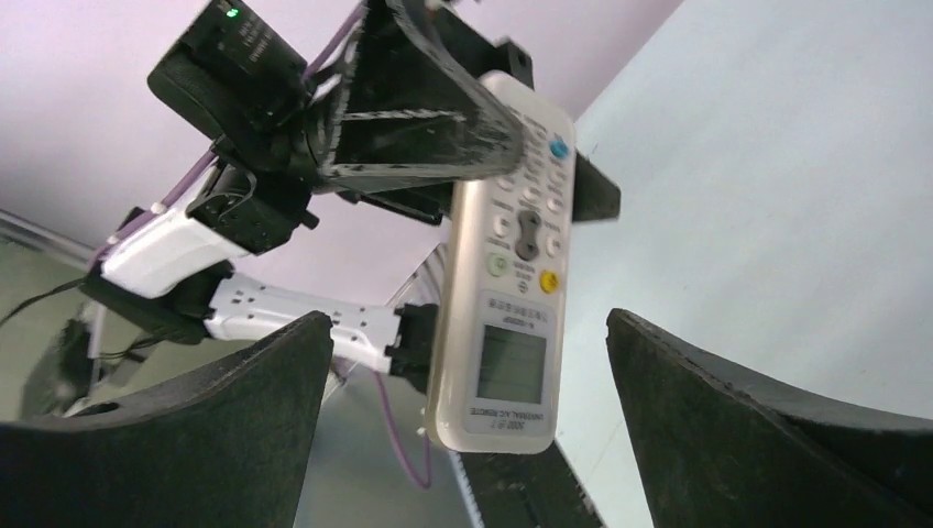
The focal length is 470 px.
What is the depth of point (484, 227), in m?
0.148
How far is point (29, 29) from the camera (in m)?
0.540
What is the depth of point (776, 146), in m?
0.474
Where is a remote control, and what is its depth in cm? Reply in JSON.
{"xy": [494, 380], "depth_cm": 14.5}
